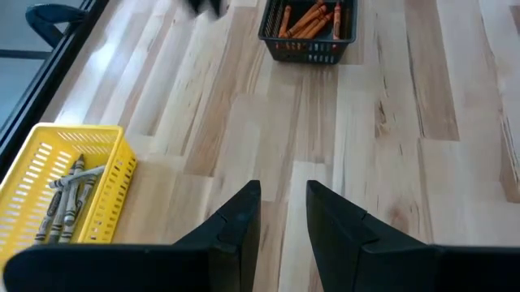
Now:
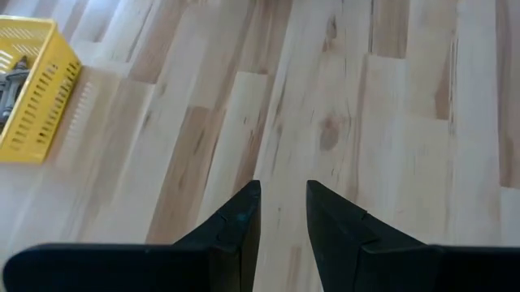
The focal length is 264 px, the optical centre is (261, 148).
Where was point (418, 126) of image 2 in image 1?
[490, 211]
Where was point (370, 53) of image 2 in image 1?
[423, 136]
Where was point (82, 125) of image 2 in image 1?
[141, 224]
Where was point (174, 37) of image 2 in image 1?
[226, 129]
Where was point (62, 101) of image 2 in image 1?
[121, 200]
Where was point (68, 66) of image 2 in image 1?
[127, 165]
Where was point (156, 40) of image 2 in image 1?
[209, 132]
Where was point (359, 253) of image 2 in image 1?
on the gripper
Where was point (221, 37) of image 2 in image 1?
[273, 127]
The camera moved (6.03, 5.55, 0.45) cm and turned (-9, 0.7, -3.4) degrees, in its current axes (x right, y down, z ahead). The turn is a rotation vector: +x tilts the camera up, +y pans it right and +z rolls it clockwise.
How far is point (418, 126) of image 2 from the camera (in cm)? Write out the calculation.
Match in image 1: (490, 211)
Lens distortion: small
Without the rotation = (490, 211) rotated by (9, -0.7, 3.4) degrees = (475, 181)
Shift in x = 475 - 418 = 57 px
Pixels from centre = 475 - 261 = 214 px
Depth = (focal length * move right - pixels from centre * move ahead) / shift = (264 * 6.03 - 214 * 0.45) / 57 = (1591.92 - 96.3) / 57 = 1495.62 / 57 = 26.2 cm
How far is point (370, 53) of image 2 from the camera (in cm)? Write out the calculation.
Match in image 1: (423, 136)
Lens distortion: small
Without the rotation = (423, 136) rotated by (9, -0.7, 3.4) degrees = (423, 104)
Shift in x = 423 - 370 = 53 px
Pixels from centre = 423 - 261 = 162 px
Depth = (focal length * move right - pixels from centre * move ahead) / shift = (264 * 6.03 - 162 * 0.45) / 53 = (1591.92 - 72.9) / 53 = 1519.02 / 53 = 28.7 cm
